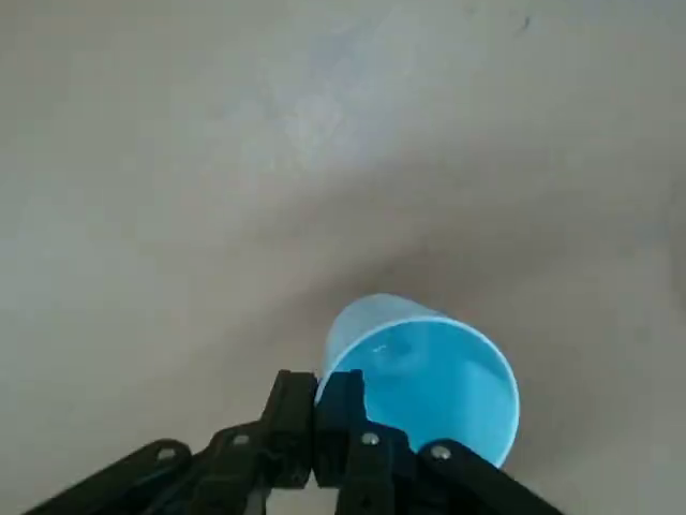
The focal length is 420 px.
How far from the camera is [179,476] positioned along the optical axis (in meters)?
0.095

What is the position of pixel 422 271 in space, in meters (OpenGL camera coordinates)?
(0.059, -0.008, -0.320)

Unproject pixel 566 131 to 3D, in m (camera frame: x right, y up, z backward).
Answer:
(0.156, 0.092, -0.292)

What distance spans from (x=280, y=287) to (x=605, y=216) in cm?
25.1

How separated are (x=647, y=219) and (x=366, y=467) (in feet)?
1.044

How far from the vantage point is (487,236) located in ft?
1.023

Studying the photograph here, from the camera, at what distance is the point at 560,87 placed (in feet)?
0.931

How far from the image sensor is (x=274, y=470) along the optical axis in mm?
111

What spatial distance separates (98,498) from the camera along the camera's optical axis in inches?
3.23

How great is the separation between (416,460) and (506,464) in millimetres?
319

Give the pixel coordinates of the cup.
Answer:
(422, 376)

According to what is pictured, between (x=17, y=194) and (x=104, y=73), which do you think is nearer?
(x=104, y=73)

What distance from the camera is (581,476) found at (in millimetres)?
367

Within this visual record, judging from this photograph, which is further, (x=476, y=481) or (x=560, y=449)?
(x=560, y=449)

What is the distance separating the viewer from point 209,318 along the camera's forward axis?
1.089ft

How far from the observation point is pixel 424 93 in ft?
0.939

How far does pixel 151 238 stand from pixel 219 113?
0.108 m

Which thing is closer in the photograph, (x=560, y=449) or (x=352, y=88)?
(x=352, y=88)
